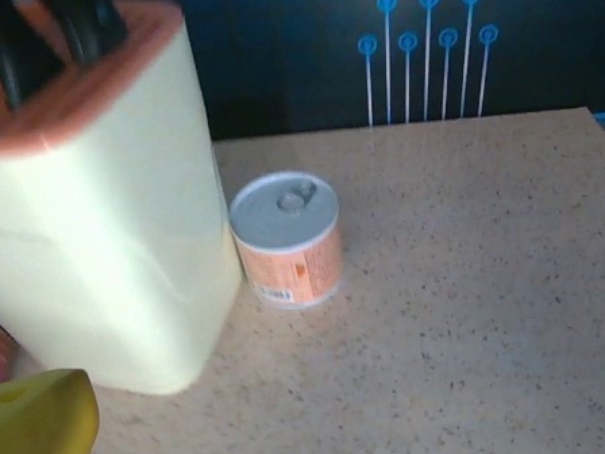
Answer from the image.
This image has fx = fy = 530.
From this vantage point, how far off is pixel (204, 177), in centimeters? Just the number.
32
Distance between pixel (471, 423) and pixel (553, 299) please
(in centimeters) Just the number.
11
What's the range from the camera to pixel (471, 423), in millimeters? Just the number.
306
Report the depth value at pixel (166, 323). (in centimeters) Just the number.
31
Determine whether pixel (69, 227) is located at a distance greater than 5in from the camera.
yes
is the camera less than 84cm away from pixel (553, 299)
yes
